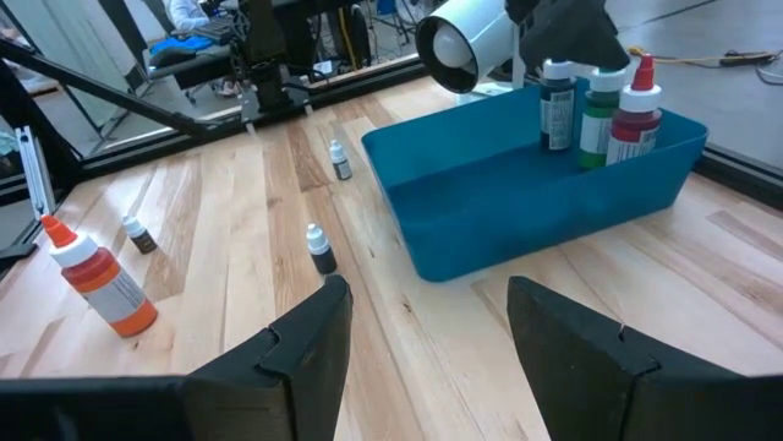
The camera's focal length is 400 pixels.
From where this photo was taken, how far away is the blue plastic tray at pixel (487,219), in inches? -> 11.4
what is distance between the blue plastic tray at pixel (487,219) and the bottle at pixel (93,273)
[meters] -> 0.305
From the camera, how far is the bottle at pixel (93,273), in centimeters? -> 30.5
